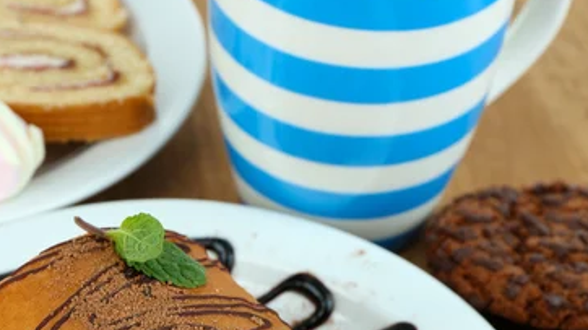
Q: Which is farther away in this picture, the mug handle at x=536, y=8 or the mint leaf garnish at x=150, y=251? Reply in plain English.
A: Looks like the mug handle.
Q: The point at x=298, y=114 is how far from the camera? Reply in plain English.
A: I'd estimate 0.494 metres.
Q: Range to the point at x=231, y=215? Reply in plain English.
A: I'd say 0.518 metres.
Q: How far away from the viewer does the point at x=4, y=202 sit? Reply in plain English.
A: I'd say 0.520 metres.
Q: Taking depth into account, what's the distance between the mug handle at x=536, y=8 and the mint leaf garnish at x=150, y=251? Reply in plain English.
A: roughly 0.163 metres
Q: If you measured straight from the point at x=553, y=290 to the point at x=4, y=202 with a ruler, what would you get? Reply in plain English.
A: Close to 0.175 metres.
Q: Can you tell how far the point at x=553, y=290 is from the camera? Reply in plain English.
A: Depth: 0.482 metres.
